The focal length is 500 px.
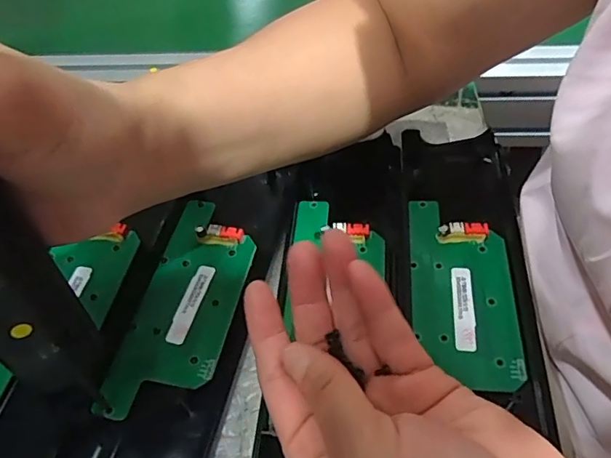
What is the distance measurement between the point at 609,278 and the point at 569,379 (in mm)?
137

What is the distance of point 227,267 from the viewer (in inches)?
11.60

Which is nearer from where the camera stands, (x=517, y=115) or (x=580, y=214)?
(x=580, y=214)

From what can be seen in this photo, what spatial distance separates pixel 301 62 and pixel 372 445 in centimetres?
17.3

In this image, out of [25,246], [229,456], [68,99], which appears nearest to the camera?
[68,99]

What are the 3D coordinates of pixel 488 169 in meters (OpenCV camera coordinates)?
(0.122, -0.040, 0.332)

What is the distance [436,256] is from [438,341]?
5.2 cm

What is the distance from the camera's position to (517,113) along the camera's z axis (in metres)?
0.439

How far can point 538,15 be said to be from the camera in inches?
10.08

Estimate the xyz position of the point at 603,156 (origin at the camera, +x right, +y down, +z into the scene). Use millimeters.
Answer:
(103, -25, 172)

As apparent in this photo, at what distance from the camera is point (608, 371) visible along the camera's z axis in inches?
8.98

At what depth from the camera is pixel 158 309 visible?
0.281 m

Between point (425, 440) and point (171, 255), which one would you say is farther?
point (171, 255)

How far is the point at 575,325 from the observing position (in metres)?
0.254

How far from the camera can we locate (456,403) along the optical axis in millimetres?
182

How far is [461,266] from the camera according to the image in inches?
11.13

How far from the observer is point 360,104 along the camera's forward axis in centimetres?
27.5

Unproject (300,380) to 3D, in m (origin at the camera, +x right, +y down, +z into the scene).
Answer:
(-0.002, 0.056, 0.183)

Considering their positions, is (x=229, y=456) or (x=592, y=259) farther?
(x=229, y=456)

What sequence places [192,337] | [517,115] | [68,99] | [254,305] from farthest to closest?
[517,115] > [192,337] > [254,305] > [68,99]

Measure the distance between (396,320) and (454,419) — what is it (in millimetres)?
39

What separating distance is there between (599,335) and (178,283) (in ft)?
0.734

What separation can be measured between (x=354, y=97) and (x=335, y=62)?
0.022 metres
